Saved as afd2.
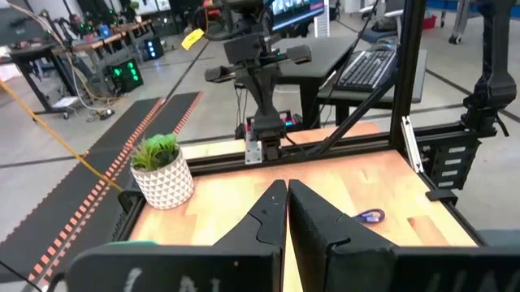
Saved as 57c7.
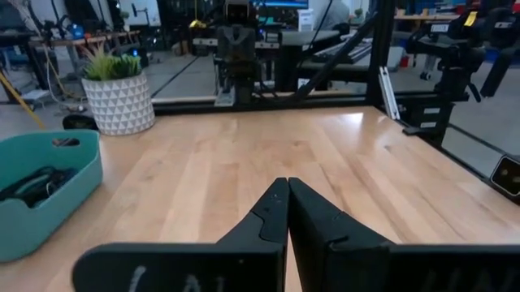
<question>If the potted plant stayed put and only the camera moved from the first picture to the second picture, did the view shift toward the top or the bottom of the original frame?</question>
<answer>the bottom</answer>
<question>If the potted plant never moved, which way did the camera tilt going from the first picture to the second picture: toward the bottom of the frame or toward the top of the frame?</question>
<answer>toward the bottom of the frame</answer>
